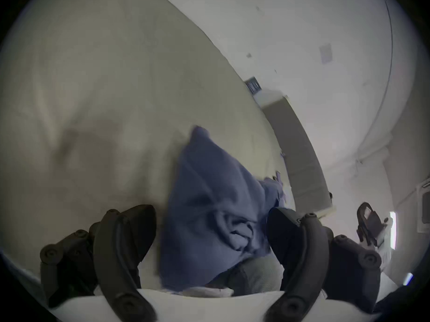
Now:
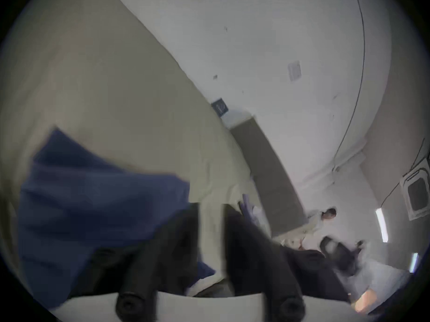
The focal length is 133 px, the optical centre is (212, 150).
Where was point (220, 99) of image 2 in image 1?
[253, 77]
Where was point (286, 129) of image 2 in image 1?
[316, 112]
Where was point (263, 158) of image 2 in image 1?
[294, 138]
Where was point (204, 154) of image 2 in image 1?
[248, 128]
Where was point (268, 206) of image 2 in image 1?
[296, 186]
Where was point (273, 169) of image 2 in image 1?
[303, 150]
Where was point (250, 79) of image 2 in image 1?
[282, 59]
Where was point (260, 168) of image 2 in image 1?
[291, 148]
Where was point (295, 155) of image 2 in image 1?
[322, 140]
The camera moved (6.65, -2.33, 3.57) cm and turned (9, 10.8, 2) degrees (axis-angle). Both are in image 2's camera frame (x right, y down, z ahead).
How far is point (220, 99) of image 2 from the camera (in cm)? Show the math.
In image 1: (253, 77)
Lens distortion: too large to triangulate
Depth by eye ≈ 121.9 cm
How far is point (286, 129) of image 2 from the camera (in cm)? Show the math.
In image 1: (316, 112)
Lens distortion: too large to triangulate
Depth by eye ≈ 174.1 cm
